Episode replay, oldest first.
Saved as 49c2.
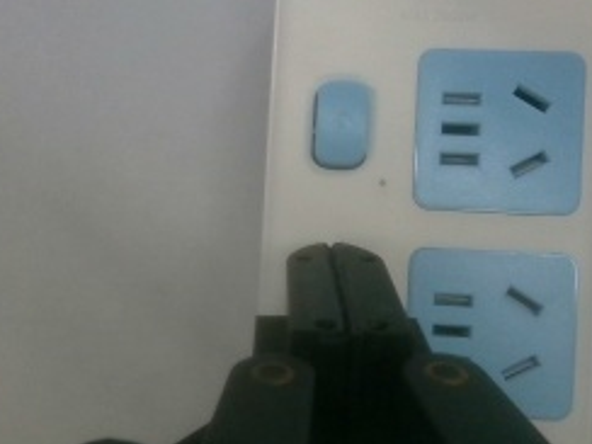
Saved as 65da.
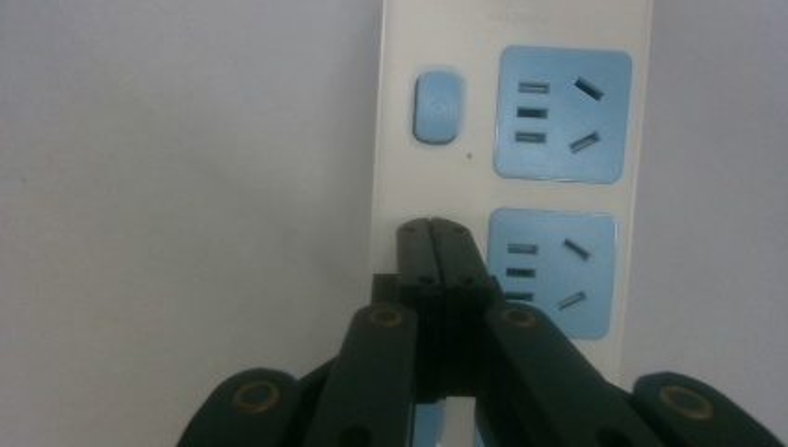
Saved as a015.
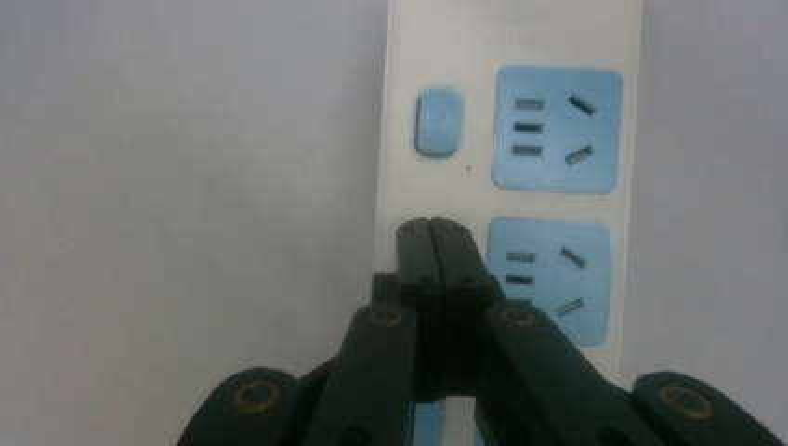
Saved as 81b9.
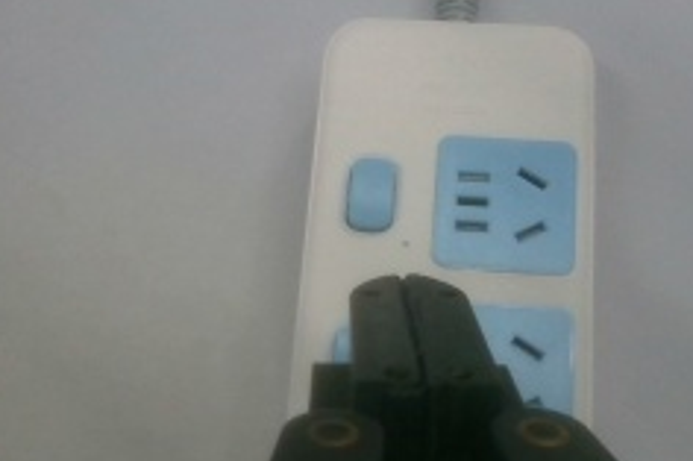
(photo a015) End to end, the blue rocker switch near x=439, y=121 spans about two centimetres.
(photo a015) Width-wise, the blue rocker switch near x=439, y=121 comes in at one centimetre.
